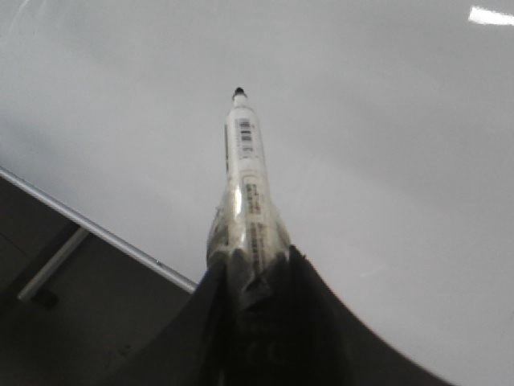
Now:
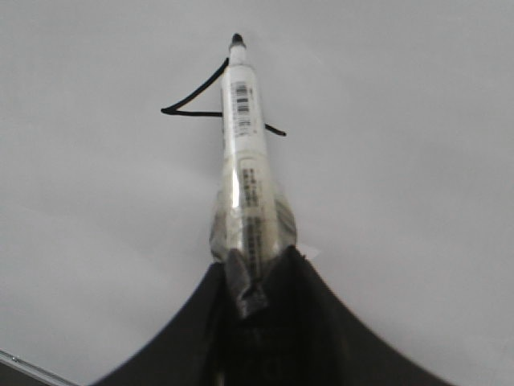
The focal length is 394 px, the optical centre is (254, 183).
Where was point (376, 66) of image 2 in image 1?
[470, 44]
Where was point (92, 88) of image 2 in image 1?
[276, 55]
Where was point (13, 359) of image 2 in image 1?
[156, 263]
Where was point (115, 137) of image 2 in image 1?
[283, 89]
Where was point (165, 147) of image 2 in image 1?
[316, 96]
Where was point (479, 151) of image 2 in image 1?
out of view
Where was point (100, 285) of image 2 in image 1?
hidden
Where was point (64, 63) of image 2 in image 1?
[262, 39]
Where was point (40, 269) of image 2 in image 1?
[202, 187]
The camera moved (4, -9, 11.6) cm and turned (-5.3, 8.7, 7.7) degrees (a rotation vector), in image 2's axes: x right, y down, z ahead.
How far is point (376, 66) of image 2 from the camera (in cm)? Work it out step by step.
Match in image 1: (470, 44)
Lens distortion: small
Corrected for the turn = (470, 44) rotated by (5.3, -8.7, -7.7) degrees = (383, -11)
Parallax in y = -11 - 66 = -77 px
Pixels from centre = -11 - 183 = -194 px
Depth = (focal length · move down - pixels from centre · move ahead) / parallax = (394 · (-9) - (-194) · 11.6) / (-77) = (-3546 - (-2250.4)) / (-77) = -1295.6 / (-77) = 16.8 cm
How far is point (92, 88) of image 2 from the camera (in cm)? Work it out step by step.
Match in image 1: (276, 55)
Lens distortion: small
Corrected for the turn = (276, 55) rotated by (5.3, -8.7, -7.7) degrees = (195, 15)
Parallax in x = 195 - 92 = 103 px
Pixels from centre = 195 - 254 = -59 px
Depth = (focal length · move right - pixels from centre · move ahead) / parallax = (394 · 4 - (-59) · 11.6) / 103 = (1576 - (-684.4)) / 103 = 2260.4 / 103 = 21.9 cm
